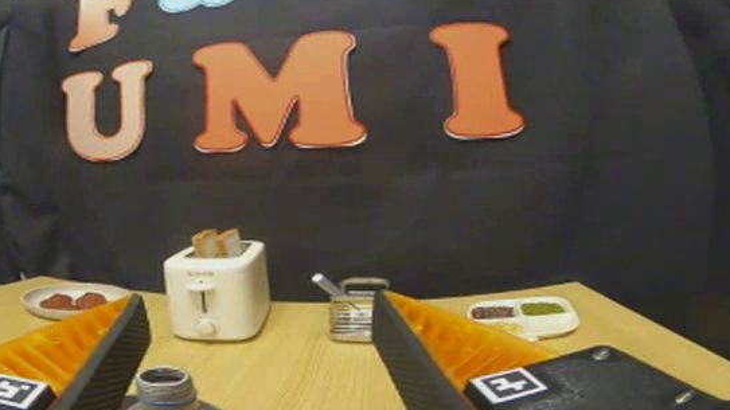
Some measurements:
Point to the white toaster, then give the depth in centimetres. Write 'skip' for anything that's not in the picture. (217, 292), 56.9 cm
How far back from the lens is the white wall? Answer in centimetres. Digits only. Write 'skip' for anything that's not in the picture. skip
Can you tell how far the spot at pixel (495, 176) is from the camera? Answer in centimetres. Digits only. 81.2
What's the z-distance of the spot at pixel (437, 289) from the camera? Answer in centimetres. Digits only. 83.3
